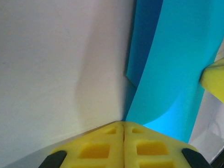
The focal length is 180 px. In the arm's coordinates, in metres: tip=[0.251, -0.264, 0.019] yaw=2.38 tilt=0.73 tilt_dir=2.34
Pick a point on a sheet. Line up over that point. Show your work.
Sheet: pixel (185, 36)
Where the gripper would land: (120, 127)
Gap right in the image ≈ 0.046 m
Gap up in the image ≈ 0.041 m
Image right, in the arm's axes = (cos(yaw), sin(yaw)) = (cos(2.38), sin(2.38)) = (-0.724, 0.690)
Image up, in the arm's axes = (-sin(yaw), cos(yaw)) = (-0.690, -0.724)
Move = gap right · image right + gap up · image up = 0.046 · (-0.724, 0.690) + 0.041 · (-0.690, -0.724) = (-0.062, 0.002) m
New position = tip + move = (0.251, -0.264) + (-0.062, 0.002) = (0.189, -0.262) m
Distance to move = √((-0.062)² + 0.002²) = 0.062 m
Lined up before the move (within 0.02 m)? 0.062 ≥ 0.02, so no
